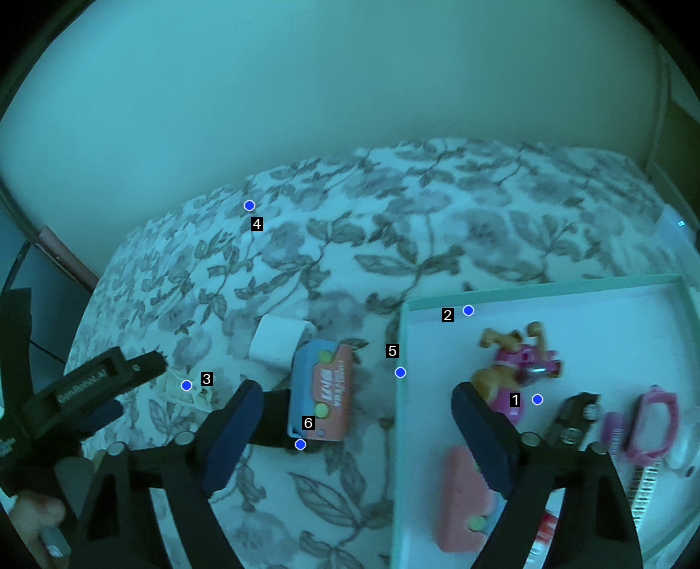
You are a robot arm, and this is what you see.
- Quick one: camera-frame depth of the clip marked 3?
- 194 mm.
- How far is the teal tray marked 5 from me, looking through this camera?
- 160 mm.
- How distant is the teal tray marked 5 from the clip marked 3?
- 180 mm.
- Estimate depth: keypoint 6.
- 171 mm.
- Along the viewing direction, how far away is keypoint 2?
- 185 mm.
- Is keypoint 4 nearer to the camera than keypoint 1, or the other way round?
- Keypoint 1.
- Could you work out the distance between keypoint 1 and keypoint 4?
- 433 mm.
